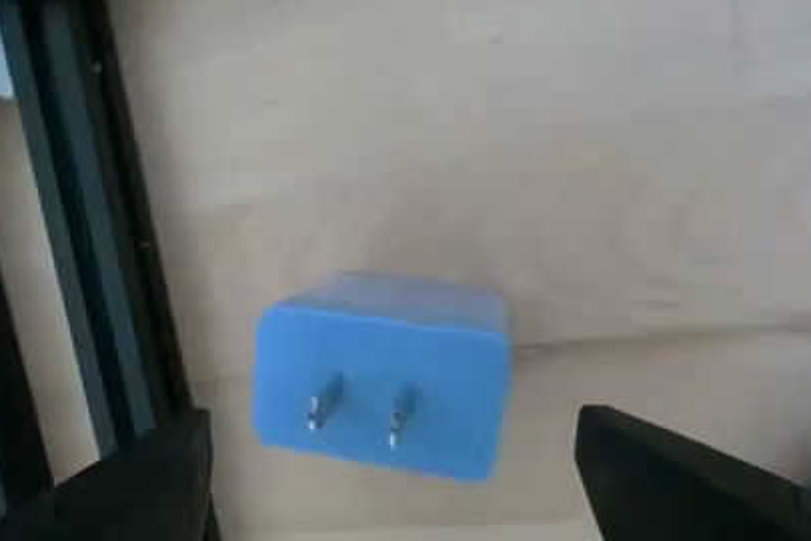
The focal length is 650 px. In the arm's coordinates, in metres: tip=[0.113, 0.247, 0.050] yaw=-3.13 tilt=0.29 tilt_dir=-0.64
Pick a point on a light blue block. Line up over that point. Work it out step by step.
Light blue block: at (403, 335)
Going straight down, the gripper lands at: (394, 422)
Gap right in the picture ≈ 0.001 m
Gap up in the picture ≈ 0.015 m
Picture right, in the arm's axes = (cos(yaw), sin(yaw)) = (cos(-3.13), sin(-3.13)) = (-1.000, -0.012)
Picture up, in the arm's axes = (-sin(yaw), cos(yaw)) = (0.012, -1.000)
Move = gap right · picture right + gap up · picture up = 0.001 · (-1.000, -0.012) + 0.015 · (0.012, -1.000) = (-0.001, -0.015) m
New position = tip + move = (0.113, 0.247) + (-0.001, -0.015) = (0.112, 0.232) m
Length of the move = √((-0.001)² + (-0.015)²) = 0.015 m
Lined up already (within 0.02 m)? 0.015 < 0.02, so yes
